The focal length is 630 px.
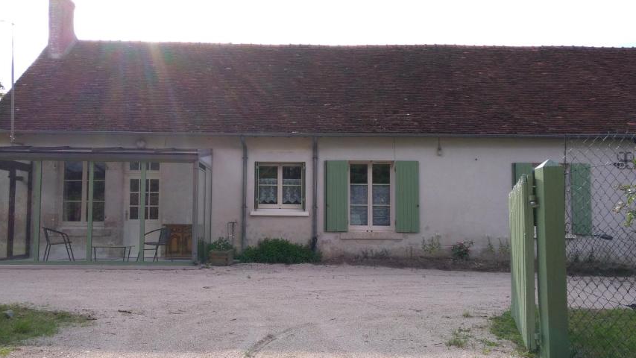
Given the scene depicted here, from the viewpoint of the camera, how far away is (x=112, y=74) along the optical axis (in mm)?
15738

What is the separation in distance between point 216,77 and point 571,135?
8.33 meters

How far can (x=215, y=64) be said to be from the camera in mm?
16414

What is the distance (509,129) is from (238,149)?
5.84 m

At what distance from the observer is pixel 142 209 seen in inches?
487

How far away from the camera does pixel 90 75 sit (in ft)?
51.1

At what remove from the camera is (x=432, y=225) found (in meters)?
13.8

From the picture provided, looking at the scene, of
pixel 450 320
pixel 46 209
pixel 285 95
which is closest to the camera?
pixel 450 320

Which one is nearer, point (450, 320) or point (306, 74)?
point (450, 320)

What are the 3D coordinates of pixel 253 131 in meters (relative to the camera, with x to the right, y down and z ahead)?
(-1.38, -1.01, 13.49)

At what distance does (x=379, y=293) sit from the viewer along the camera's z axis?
357 inches

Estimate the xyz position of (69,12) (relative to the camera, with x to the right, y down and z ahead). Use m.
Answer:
(-6.67, -4.48, 16.85)

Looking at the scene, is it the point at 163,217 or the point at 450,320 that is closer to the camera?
the point at 450,320

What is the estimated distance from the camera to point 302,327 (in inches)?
256

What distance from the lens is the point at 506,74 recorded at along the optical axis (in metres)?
16.2

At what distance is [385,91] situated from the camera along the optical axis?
15.3 meters

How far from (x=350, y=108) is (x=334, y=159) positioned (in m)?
1.45

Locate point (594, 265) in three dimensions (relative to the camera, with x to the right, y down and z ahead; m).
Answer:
(5.46, 1.70, 12.71)

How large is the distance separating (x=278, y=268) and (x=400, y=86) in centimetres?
584

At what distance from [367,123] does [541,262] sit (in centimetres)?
955

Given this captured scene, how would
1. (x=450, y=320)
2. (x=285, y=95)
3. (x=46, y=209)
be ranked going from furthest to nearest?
(x=285, y=95), (x=46, y=209), (x=450, y=320)

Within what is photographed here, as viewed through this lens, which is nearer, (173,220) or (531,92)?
(173,220)

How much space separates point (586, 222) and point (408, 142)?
3877mm
